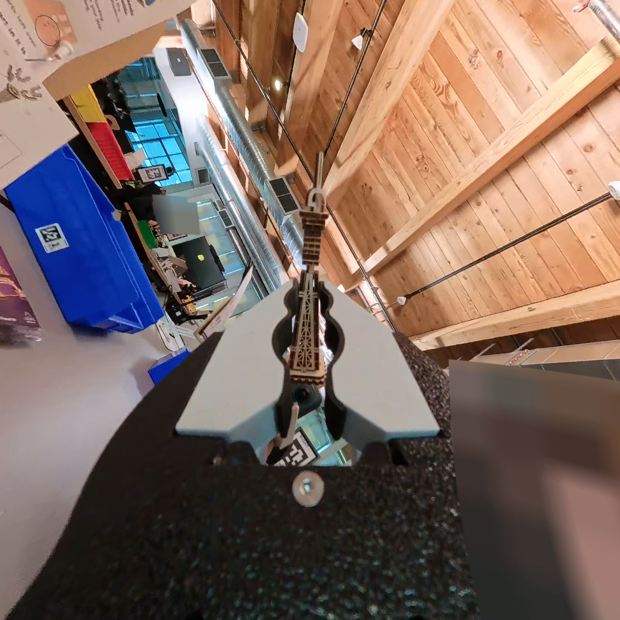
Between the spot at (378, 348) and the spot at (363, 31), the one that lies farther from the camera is the spot at (363, 31).
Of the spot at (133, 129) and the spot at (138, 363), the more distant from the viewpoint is the spot at (133, 129).
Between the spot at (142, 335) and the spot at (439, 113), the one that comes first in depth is the spot at (142, 335).
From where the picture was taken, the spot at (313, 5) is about 2.65 meters away.
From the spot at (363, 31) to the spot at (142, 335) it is 3.45 meters.
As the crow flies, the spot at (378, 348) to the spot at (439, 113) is 3.15 meters.
